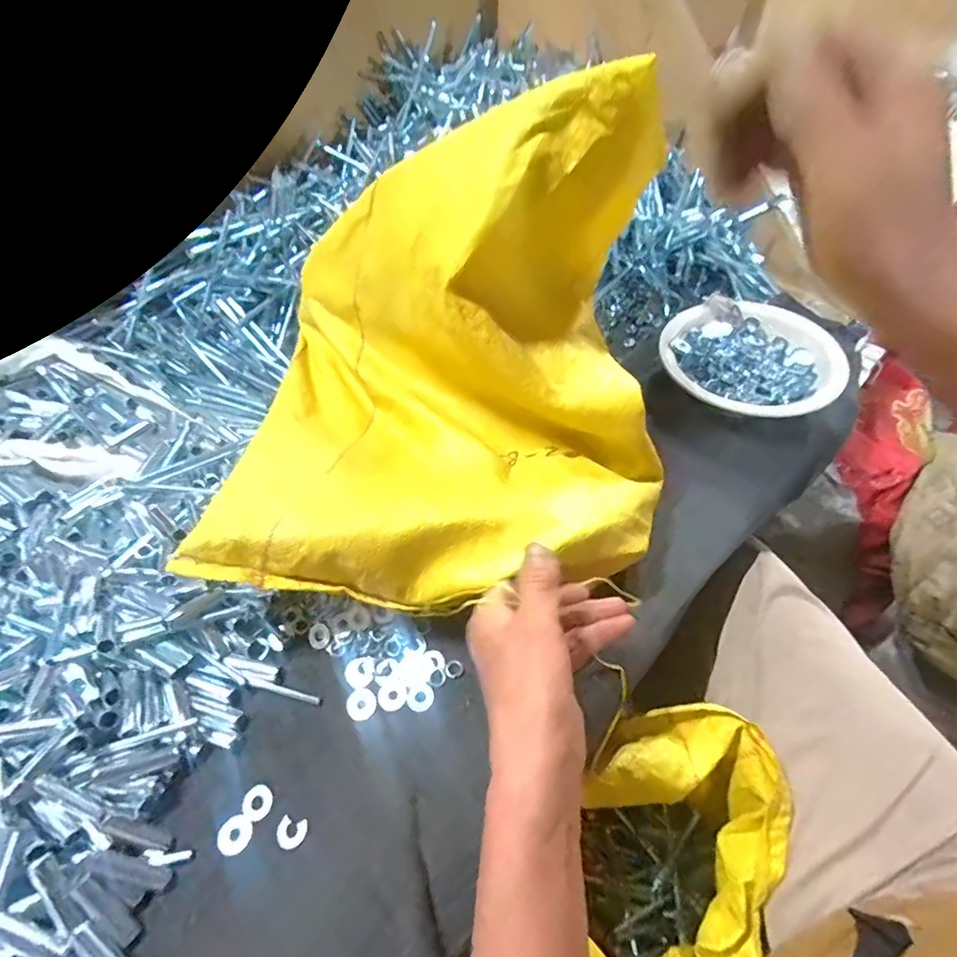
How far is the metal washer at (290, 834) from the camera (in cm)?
30.7
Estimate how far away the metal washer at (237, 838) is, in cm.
31.1
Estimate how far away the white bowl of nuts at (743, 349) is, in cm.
52.4
